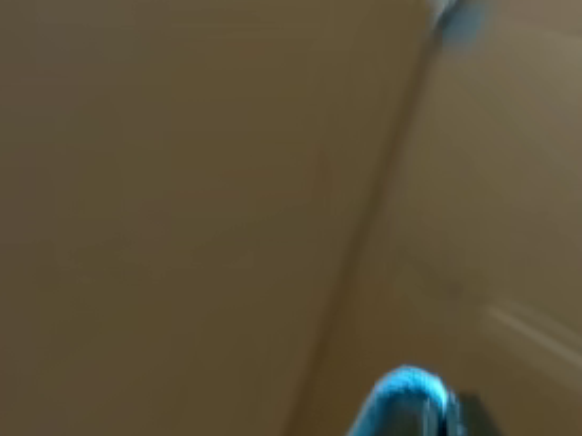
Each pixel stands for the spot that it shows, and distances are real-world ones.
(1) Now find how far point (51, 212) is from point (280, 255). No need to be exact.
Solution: Approximately 10in
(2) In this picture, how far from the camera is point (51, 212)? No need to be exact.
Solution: Approximately 19in
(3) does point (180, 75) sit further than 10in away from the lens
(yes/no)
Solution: Yes
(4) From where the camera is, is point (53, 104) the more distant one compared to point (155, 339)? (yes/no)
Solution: No
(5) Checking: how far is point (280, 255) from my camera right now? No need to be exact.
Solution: Approximately 28in
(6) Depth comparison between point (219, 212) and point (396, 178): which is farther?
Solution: Point (396, 178)
